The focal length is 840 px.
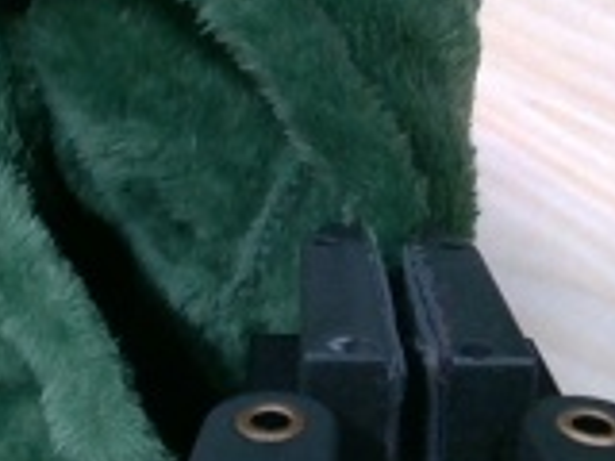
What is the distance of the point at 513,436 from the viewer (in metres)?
0.072

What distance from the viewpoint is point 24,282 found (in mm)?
140

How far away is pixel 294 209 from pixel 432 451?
46 mm

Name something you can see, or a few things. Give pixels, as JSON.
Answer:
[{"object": "fabric", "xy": [236, 94]}]

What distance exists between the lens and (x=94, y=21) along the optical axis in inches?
5.66

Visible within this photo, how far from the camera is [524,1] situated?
331 mm

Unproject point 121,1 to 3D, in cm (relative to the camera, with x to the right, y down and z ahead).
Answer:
(-3.2, -3.9, 14.1)

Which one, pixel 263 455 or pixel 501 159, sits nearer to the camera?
pixel 263 455

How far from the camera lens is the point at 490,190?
0.271 m

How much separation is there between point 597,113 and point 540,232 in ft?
0.194

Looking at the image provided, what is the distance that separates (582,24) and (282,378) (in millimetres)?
277

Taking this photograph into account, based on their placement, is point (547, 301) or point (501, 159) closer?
point (547, 301)

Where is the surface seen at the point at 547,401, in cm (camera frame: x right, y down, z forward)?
(2.1, 1.5, 7.2)

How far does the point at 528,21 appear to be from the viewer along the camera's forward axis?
0.324m

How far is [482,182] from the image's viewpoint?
0.896 feet

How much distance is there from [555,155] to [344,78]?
0.564 feet

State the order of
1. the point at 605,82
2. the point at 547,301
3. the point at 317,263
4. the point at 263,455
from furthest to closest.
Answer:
the point at 605,82 > the point at 547,301 > the point at 317,263 > the point at 263,455

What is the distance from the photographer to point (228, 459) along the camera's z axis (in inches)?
2.53
